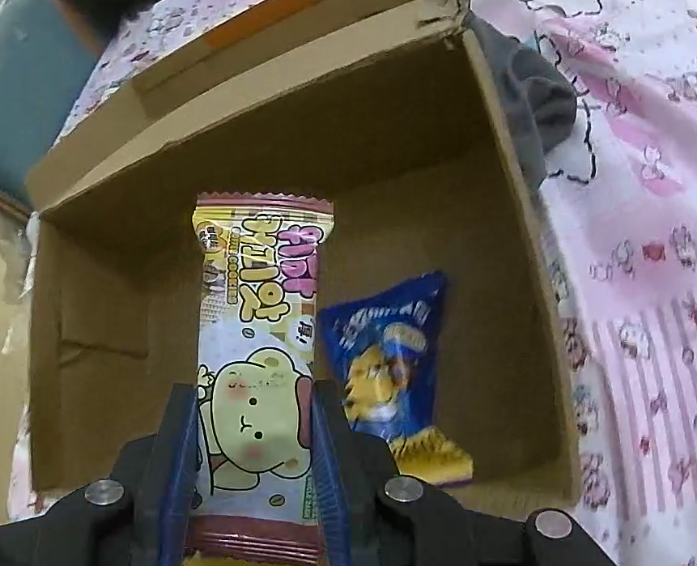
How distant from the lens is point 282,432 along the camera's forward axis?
11.3 centimetres

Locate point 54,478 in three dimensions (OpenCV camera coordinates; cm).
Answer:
(-17.1, 12.1, 24.5)

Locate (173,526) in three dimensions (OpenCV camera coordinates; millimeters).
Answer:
(-28, 42, 75)

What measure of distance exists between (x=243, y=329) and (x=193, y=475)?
0.04 m

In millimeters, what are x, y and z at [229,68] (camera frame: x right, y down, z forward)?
(-93, -177, 376)

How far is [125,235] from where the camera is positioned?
0.32 metres

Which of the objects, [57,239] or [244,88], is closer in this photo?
[244,88]

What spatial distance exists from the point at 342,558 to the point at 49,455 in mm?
253

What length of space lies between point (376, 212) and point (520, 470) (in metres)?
0.17

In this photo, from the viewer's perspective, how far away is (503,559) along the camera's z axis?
0.236 ft

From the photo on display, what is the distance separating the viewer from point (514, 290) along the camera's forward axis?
0.820 feet

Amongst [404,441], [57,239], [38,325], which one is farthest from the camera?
[57,239]

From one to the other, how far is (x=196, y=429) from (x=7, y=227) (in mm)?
799

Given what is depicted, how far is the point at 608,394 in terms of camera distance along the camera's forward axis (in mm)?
220

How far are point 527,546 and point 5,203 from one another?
26.35 inches

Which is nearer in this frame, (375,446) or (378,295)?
(375,446)

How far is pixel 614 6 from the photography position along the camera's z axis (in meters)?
0.30

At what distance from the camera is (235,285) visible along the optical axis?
4.73 inches

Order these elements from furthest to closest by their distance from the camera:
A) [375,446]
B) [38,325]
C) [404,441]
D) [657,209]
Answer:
[38,325]
[657,209]
[404,441]
[375,446]

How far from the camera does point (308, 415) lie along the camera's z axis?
0.377 feet

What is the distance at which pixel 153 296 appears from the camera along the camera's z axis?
35.4cm

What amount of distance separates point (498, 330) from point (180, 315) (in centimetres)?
21.6

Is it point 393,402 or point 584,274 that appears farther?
point 584,274
